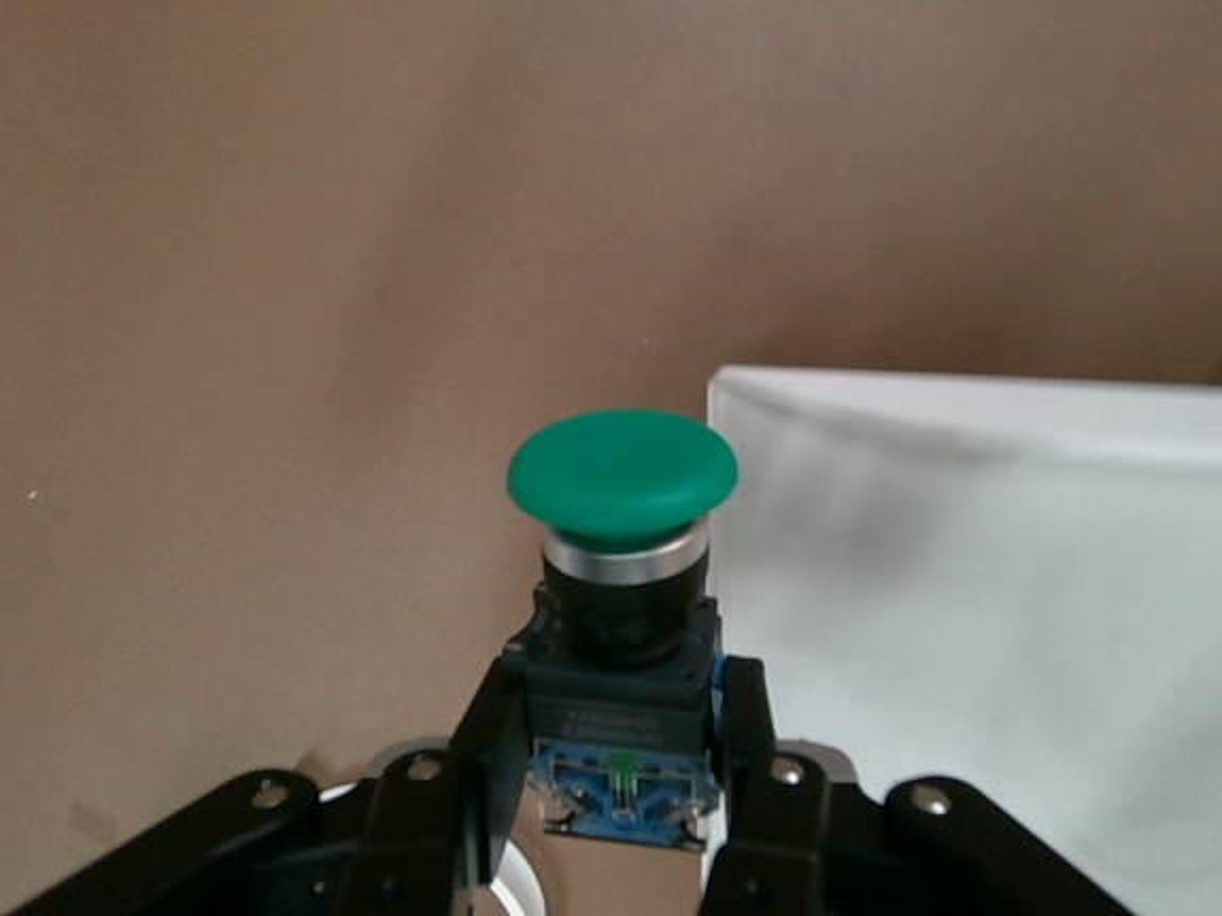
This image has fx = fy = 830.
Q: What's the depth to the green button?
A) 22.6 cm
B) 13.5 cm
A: B)
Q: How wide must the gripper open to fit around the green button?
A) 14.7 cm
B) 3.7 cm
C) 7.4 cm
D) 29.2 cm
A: B)
